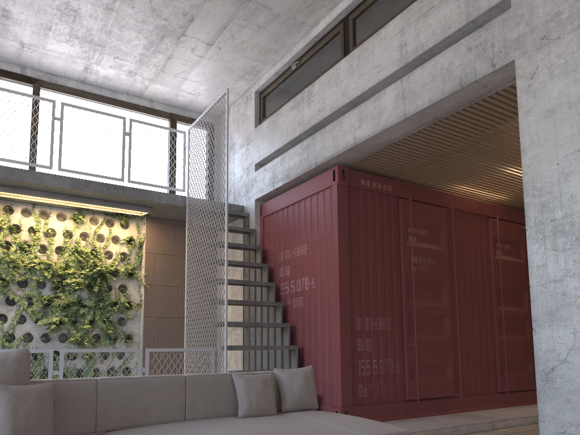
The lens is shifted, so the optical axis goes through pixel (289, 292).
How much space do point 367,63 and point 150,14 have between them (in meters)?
2.83

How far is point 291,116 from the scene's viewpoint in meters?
6.79

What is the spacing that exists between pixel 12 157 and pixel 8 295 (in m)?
1.97

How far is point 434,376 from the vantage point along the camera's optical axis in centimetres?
659

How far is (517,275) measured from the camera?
7796 mm

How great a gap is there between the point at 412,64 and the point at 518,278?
13.8 ft

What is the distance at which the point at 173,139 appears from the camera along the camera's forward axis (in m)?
8.39

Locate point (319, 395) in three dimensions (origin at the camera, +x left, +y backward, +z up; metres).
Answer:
(-0.36, -6.09, -1.26)

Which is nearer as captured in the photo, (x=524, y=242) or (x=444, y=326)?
(x=444, y=326)

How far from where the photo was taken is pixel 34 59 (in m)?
7.07

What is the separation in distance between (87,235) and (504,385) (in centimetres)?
665

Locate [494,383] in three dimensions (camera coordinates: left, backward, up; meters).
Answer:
(-3.00, -7.28, -1.33)

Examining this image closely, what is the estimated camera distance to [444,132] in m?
5.30

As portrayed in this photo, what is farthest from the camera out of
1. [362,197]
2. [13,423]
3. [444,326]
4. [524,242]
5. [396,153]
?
[524,242]

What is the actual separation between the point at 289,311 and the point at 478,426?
9.01 ft

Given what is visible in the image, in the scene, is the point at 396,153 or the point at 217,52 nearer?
the point at 396,153

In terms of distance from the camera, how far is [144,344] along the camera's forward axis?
760 cm

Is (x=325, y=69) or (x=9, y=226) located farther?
(x=9, y=226)

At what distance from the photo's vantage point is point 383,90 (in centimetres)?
525

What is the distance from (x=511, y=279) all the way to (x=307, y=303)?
11.4ft

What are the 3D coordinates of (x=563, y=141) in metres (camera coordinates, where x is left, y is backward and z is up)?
(-1.97, -3.58, 1.08)

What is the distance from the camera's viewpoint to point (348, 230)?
239 inches

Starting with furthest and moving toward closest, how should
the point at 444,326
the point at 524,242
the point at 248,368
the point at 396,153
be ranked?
the point at 524,242 > the point at 248,368 > the point at 444,326 > the point at 396,153
